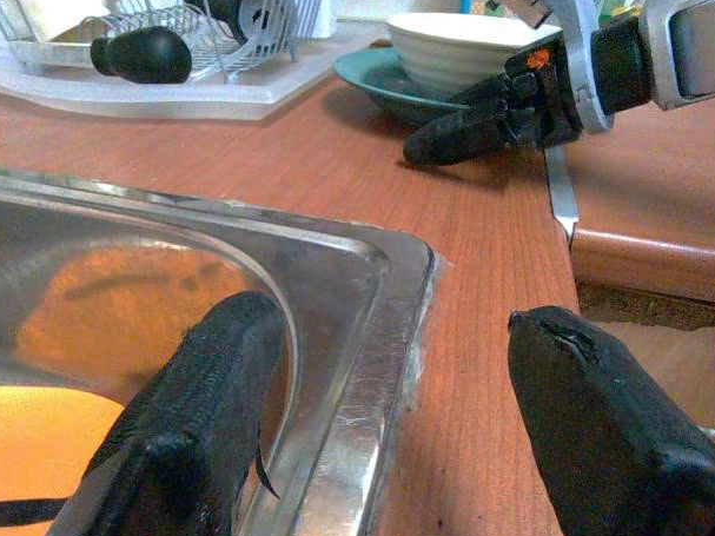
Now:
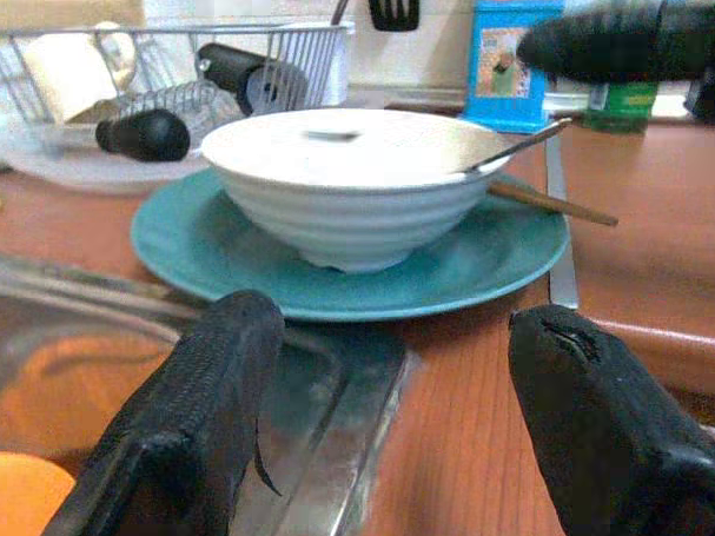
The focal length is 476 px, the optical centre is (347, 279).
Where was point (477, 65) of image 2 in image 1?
[470, 1]
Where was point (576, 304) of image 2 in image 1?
[576, 217]
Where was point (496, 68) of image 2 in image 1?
[488, 4]
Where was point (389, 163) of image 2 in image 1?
hidden
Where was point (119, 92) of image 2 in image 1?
[107, 10]
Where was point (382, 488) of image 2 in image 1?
[426, 358]
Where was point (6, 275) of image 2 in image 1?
[23, 188]
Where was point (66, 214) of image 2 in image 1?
[67, 135]
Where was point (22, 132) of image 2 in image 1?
[5, 51]
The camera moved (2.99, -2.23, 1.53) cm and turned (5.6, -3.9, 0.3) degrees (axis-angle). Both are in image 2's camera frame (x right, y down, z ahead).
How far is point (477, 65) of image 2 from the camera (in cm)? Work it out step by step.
Match in image 1: (470, 1)
Lens distortion: small
Corrected for the turn = (470, 1) rotated by (-5.6, 3.9, -0.3) degrees = (497, 55)
Parallax in x = 497 - 477 = 20 px
Pixels from centre = 497 - 347 = 150 px
Depth = (focal length * move right - pixels from centre * move ahead) / parallax = (476 * 2.99 - 150 * 1.53) / 20 = (1423.24 - 229.5) / 20 = 1193.74 / 20 = 59.7 cm
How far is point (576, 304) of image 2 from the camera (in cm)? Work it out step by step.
Match in image 1: (576, 217)
Lens distortion: small
Corrected for the turn = (576, 217) rotated by (-5.6, 3.9, -0.3) degrees = (615, 261)
Parallax in y = 261 - 304 = -43 px
Pixels from centre = 261 - 279 = -18 px
Depth = (focal length * move down - pixels from centre * move ahead) / parallax = (476 * (-2.23) - (-18) * 1.53) / (-43) = (-1061.48 - (-27.54)) / (-43) = -1033.94 / (-43) = 24.0 cm
